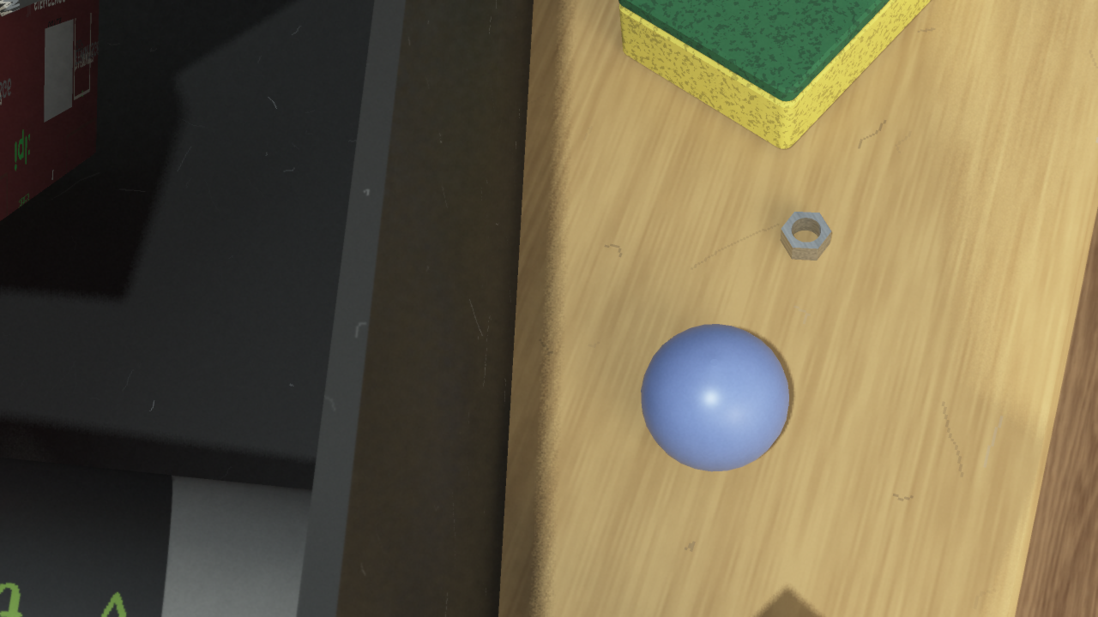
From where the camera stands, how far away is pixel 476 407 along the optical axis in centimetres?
37.4

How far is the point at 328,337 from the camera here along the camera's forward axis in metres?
0.452

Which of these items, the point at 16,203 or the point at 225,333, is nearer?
the point at 16,203

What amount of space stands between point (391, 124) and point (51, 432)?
216 millimetres

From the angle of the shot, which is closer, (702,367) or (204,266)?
(702,367)

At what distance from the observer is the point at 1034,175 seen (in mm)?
461

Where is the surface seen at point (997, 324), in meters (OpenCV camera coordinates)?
(0.129, 0.005, 0.436)

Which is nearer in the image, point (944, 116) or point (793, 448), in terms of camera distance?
point (793, 448)

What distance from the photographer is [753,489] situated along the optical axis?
16.44 inches

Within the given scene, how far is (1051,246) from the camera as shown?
0.447 meters

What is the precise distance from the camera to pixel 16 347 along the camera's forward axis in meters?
0.461

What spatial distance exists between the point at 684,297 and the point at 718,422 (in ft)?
0.222

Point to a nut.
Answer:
[809, 224]

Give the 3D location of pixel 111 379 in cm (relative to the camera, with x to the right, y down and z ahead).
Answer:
(-13.0, 2.1, 45.2)

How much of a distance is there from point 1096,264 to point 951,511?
3.363 feet

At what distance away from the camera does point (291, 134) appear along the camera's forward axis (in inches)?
19.41

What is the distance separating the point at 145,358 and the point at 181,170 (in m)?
0.069

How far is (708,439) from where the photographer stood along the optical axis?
0.394 m
